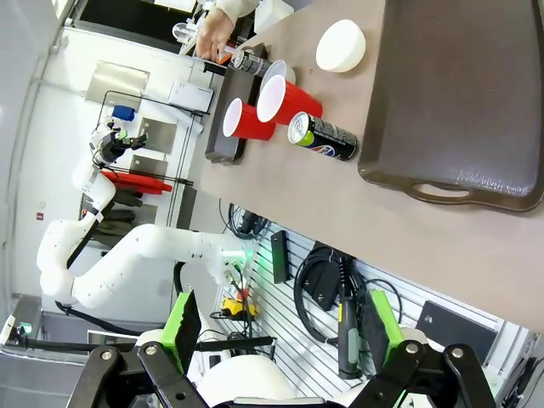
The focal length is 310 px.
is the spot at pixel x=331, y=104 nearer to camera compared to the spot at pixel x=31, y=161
yep

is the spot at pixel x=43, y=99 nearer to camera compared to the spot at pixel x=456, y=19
nope

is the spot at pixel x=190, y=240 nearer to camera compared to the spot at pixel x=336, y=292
nope

